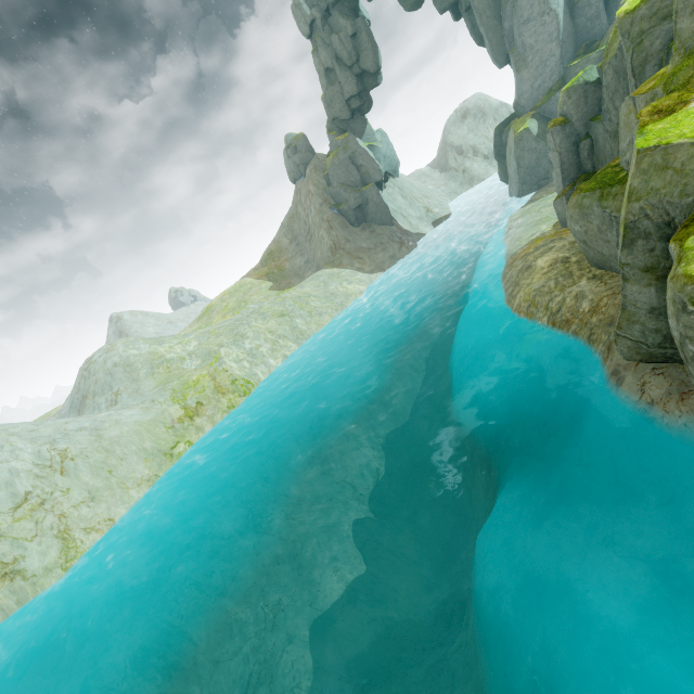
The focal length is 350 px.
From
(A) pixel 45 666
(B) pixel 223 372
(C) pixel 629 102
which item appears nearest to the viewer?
(C) pixel 629 102

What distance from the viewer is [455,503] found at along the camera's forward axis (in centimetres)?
1780

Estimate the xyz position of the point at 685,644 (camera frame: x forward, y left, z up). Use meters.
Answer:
(5.08, -4.96, -4.36)

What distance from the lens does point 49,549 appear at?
54.0 feet

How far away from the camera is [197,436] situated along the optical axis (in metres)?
22.0

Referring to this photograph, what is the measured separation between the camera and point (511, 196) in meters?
34.3

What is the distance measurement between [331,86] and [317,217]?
14374 millimetres

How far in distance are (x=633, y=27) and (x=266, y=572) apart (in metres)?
23.0

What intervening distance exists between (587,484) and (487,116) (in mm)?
73293

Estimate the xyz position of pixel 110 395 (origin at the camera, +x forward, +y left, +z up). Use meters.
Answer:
(26.30, 17.96, -3.66)

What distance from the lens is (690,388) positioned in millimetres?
6984

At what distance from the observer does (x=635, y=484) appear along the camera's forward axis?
23.4ft

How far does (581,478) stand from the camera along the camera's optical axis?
837 cm

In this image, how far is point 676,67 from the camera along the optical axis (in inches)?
262

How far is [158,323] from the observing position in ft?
233

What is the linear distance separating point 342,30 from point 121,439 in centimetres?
4432

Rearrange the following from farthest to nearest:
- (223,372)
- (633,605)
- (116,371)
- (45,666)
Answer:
(116,371)
(223,372)
(45,666)
(633,605)

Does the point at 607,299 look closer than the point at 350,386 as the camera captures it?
Yes

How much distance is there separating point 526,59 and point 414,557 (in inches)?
1503

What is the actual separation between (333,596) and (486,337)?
1301cm

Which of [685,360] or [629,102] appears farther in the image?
[629,102]

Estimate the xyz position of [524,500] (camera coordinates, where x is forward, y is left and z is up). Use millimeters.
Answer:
(9422, -4814, -4166)

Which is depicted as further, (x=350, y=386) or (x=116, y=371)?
(x=116, y=371)
